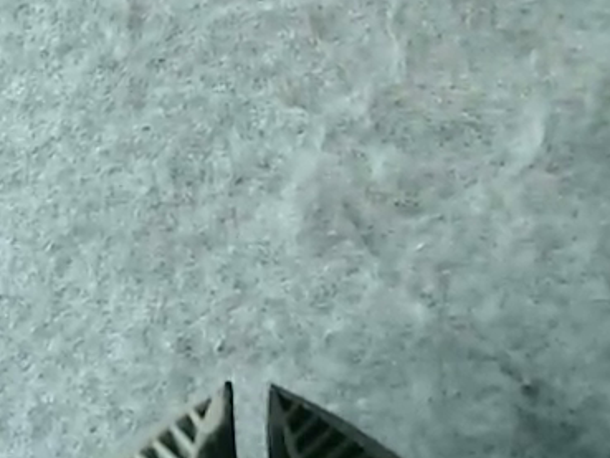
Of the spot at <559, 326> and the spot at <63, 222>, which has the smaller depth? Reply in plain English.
The spot at <559, 326>, it seems.
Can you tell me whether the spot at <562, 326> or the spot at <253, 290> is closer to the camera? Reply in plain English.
I'd say the spot at <562, 326>.
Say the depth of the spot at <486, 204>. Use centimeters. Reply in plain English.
It's about 15.8cm away.
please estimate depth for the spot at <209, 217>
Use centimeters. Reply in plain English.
Depth: 17.7cm.
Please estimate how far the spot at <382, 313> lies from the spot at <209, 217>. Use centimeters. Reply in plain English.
I get 4.9cm.
